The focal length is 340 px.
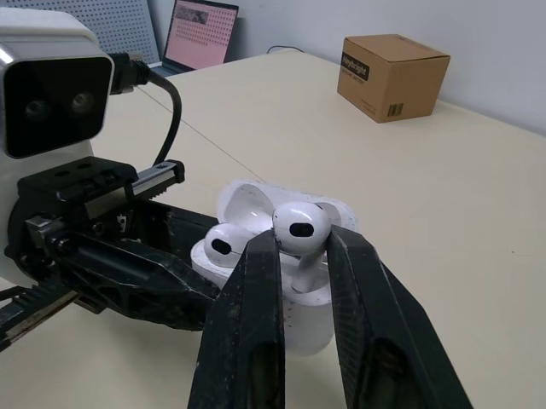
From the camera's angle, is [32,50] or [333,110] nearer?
[32,50]

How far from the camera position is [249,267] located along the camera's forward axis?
7.5 cm

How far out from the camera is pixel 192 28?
3.304ft

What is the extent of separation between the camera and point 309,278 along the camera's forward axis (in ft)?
0.317

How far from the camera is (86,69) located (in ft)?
0.392

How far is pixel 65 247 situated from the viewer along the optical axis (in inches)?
4.56

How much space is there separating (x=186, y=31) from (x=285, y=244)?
111.2cm

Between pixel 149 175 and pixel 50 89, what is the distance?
58 millimetres

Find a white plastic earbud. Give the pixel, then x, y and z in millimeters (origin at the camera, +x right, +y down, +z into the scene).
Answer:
(298, 225), at (7, 5, 93)

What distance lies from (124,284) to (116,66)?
9.1cm

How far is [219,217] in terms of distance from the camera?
127mm

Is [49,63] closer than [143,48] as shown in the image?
Yes

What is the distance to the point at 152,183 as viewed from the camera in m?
0.163

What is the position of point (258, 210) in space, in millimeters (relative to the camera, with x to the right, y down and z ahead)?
(-6, 1, 126)

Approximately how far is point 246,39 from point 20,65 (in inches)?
37.65

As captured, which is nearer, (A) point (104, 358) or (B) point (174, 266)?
(B) point (174, 266)

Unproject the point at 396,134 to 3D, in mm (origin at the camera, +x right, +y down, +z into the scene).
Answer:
(186, -110, 503)

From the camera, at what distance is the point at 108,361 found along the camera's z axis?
0.227m
